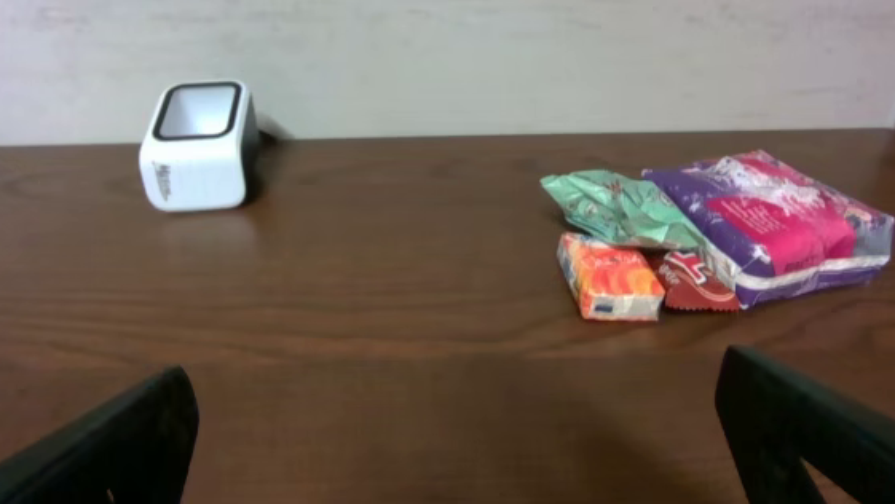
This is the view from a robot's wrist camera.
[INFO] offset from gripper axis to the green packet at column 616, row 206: Right: 4.9 inches, down: 3.1 inches
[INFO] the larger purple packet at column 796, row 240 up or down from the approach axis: Down
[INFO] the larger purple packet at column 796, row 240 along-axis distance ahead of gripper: 8.9 inches
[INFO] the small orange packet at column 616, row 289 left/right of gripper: Right
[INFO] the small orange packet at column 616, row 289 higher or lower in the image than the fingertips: Higher
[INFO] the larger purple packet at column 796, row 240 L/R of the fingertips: Right
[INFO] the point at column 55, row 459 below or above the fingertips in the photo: Below
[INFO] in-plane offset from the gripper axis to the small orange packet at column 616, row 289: Right: 4.3 inches, down: 4.4 inches
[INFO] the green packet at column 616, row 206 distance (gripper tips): 12.2 inches
